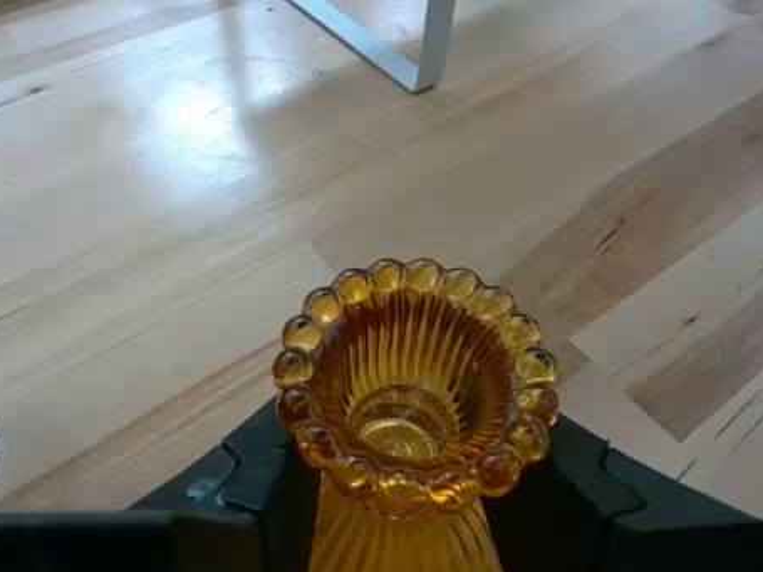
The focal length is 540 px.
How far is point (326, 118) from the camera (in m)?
0.248
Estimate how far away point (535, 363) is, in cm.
7.5
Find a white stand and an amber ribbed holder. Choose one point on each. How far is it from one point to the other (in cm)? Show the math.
White stand: at (418, 76), depth ~ 25.7 cm
Amber ribbed holder: at (415, 368), depth ~ 9.2 cm
Offset across the image ~ 12.2 cm
Depth offset = 25.7 - 9.2 = 16.5 cm
Straight-line distance = sqrt(offset across the image**2 + depth offset**2) = sqrt(12.2**2 + 16.5**2) = 20.5 cm
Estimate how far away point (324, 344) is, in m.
0.082
